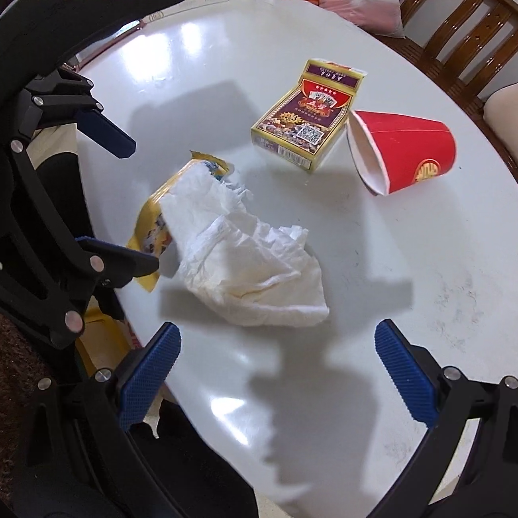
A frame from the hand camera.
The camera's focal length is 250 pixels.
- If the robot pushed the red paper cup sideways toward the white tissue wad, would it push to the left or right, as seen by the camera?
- left
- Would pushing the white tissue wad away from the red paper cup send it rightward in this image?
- no
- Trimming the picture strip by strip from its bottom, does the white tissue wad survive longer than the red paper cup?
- no
